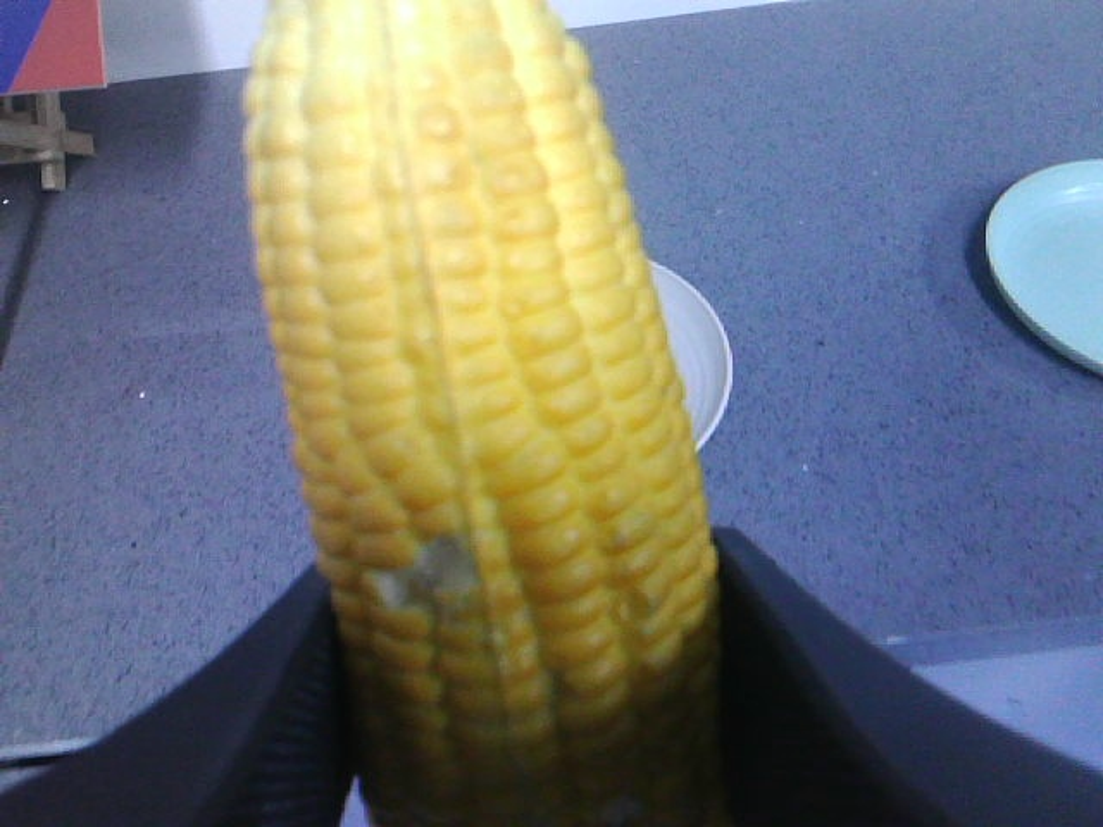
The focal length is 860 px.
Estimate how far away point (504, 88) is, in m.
0.088
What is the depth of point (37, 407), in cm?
56.6
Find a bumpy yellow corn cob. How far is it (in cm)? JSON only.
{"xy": [495, 455], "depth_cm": 8.8}
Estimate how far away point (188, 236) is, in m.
0.662
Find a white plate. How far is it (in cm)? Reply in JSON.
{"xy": [1046, 219], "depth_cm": 58.2}
